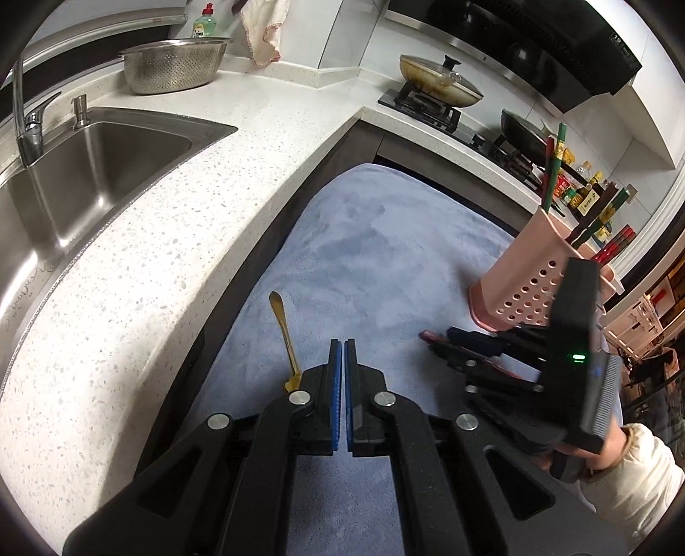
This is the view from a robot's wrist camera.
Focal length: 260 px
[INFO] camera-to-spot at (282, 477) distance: 5 centimetres
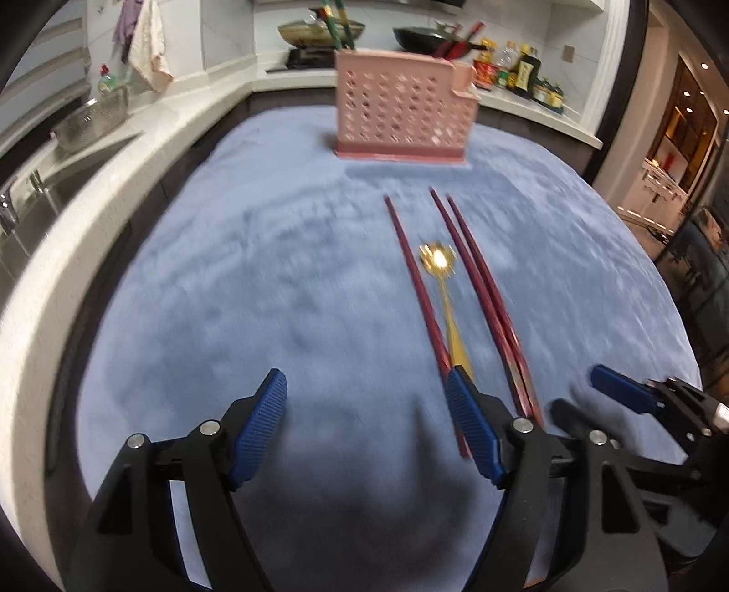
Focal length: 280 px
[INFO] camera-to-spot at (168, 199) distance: 34 centimetres
